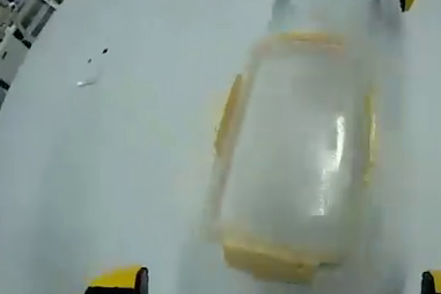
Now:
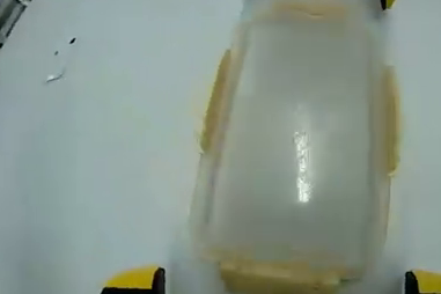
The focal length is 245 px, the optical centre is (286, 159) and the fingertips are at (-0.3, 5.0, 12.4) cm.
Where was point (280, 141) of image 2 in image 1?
[281, 151]
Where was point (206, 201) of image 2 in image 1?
[217, 197]
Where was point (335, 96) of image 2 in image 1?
[330, 113]
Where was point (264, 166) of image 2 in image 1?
[265, 170]
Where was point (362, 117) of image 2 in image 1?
[353, 131]
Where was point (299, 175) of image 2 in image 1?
[294, 179]
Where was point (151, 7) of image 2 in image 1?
[176, 21]
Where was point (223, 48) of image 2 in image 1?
[237, 69]
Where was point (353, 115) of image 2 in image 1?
[345, 129]
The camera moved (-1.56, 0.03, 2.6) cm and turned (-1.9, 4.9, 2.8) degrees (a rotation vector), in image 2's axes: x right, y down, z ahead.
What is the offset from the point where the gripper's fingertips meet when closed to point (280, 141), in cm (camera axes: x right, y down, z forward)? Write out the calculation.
Same point in image 1: (281, 151)
Lens distortion: small
With the camera's turn undone = (281, 151) rotated by (1.9, -4.9, -2.8) degrees = (259, 144)
Parallax in x = 259 - 280 = -21 px
Pixels from centre = 259 - 286 = -27 px
Depth = (focal length × move right - pixels from centre × move ahead) / parallax = (245 × (-1.56) - (-27) × 2.6) / (-21) = (-382.2 - (-70.2)) / (-21) = -312 / (-21) = 14.9 cm
Right of the camera = (x - centre x) × depth / focal length = (280 - 286) × 14.9 / 245 = -0.4 cm
Down from the camera = (y - centre y) × depth / focal length = (141 - 159) × 14.9 / 245 = -1.1 cm
Offset = (right, down, depth) - fingertips = (-0.4, -1.1, 14.9) - (-0.3, 5.0, 12.4) = (-0.1, -6.1, 2.5) cm
Is that point where the fingertips would close? no
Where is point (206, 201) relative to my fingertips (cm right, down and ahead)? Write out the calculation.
Same point in image 1: (217, 197)
Lens distortion: small
With the camera's turn undone = (217, 197) rotated by (1.9, -4.9, -2.8) degrees = (196, 194)
Parallax in x = 196 - 206 = -10 px
Pixels from centre = 196 - 286 = -90 px
Depth = (focal length × move right - pixels from centre × move ahead) / parallax = (245 × (-1.56) - (-90) × 2.6) / (-10) = (-382.2 - (-234)) / (-10) = -148.2 / (-10) = 14.8 cm
Right of the camera ≈ -5.1 cm
Down from the camera ≈ 2.7 cm
Offset = (right, down, depth) - fingertips = (-5.1, 2.7, 14.8) - (-0.3, 5.0, 12.4) = (-4.8, -2.3, 2.4) cm
Is that point where the fingertips would close? no
